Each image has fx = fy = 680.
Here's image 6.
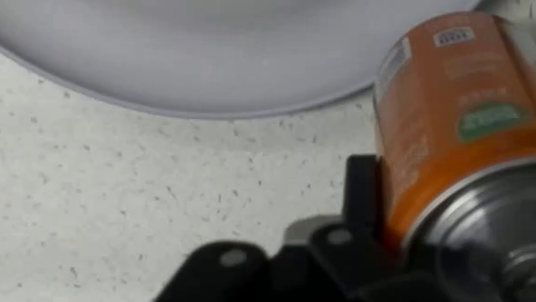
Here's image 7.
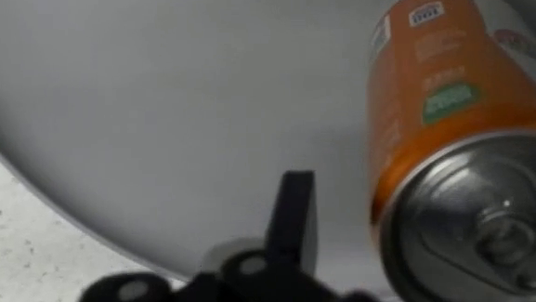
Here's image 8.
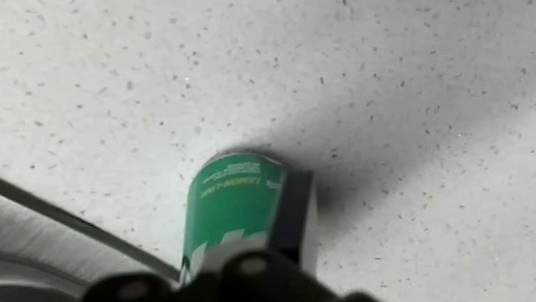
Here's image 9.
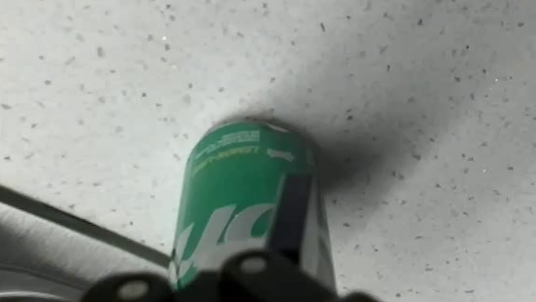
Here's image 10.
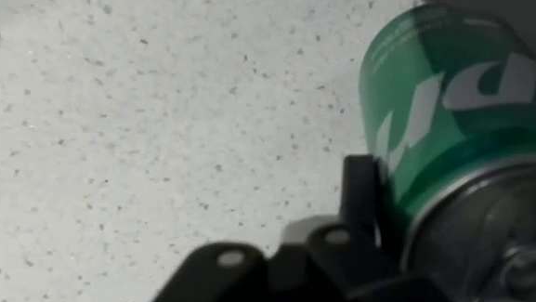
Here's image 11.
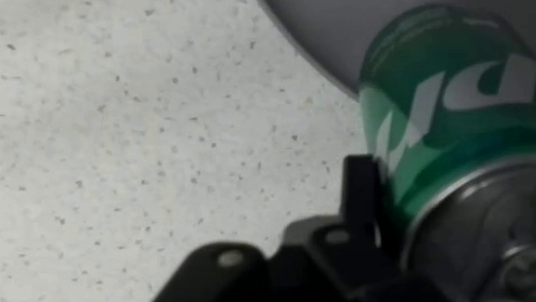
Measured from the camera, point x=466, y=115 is 14.2 cm away.
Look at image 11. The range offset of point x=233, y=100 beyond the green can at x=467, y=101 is 11.9 cm.
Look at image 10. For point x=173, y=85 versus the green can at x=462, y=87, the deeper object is point x=173, y=85.
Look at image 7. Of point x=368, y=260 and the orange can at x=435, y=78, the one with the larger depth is point x=368, y=260.
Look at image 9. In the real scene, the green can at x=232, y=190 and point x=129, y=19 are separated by 7.8 cm, point to point.
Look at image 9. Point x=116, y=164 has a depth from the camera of 29.8 cm.
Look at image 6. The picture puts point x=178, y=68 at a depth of 27.9 cm.
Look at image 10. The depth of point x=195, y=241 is 30.7 cm.
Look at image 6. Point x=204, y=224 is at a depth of 32.3 cm.
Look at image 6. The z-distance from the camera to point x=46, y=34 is 28.1 cm.
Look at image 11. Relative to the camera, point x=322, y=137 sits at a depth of 27.3 cm.
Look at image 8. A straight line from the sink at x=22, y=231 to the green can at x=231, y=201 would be 11.6 cm long.
